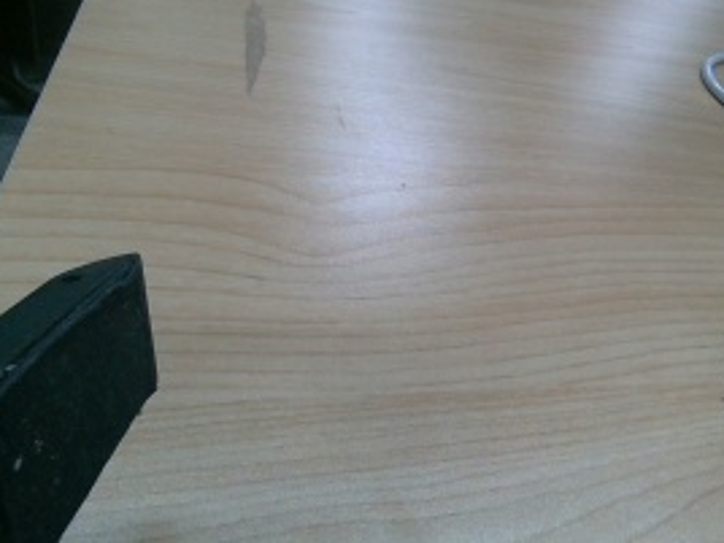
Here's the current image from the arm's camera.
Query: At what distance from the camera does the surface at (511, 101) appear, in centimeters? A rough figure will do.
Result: It's 27 cm away.
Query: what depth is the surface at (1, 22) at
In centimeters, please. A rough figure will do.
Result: About 126 cm.
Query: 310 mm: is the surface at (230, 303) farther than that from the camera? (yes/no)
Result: No
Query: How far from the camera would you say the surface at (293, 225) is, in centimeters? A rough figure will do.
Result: 18 cm, roughly.
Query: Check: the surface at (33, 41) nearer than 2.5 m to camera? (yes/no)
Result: Yes
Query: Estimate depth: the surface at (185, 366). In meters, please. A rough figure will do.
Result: 0.14 m from the camera.
